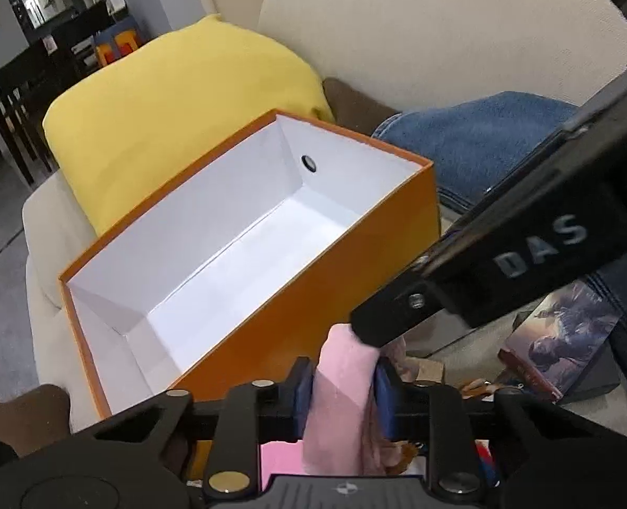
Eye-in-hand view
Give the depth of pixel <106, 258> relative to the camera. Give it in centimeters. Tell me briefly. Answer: From the lens, pixel <106, 258> is about 35.2 centimeters away.
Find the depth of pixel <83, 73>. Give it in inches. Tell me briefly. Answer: The estimated depth of pixel <83, 73> from the camera is 76.2 inches.
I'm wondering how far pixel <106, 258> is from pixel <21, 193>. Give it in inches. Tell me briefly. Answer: The real-world distance between pixel <21, 193> and pixel <106, 258> is approximately 96.4 inches.
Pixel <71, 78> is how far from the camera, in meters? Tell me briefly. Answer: Seen from the camera, pixel <71, 78> lies at a depth of 1.909 meters.
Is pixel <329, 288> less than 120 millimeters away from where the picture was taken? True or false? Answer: false
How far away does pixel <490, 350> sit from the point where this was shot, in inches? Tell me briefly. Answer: The z-distance from the camera to pixel <490, 350> is 10.9 inches.
